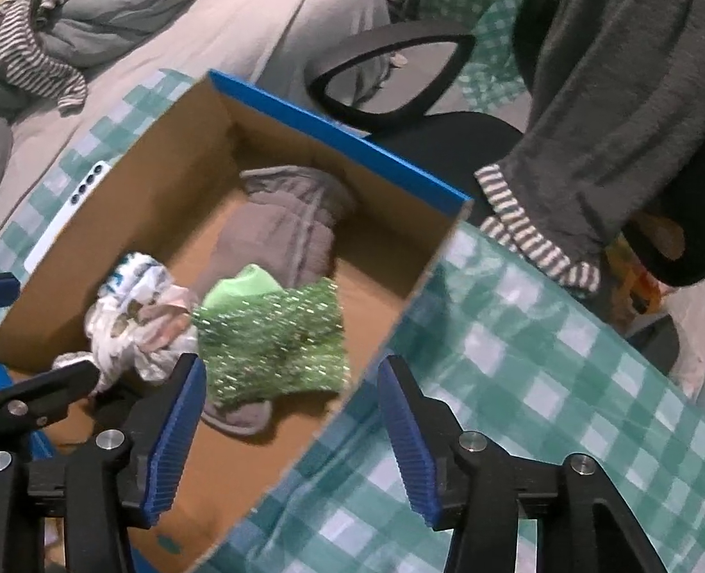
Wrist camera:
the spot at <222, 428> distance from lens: 28.3 centimetres
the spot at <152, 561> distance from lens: 18.9 centimetres
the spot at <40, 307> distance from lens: 24.3 centimetres
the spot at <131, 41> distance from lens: 76.9 centimetres
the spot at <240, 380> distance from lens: 25.8 centimetres
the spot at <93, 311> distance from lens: 28.7 centimetres
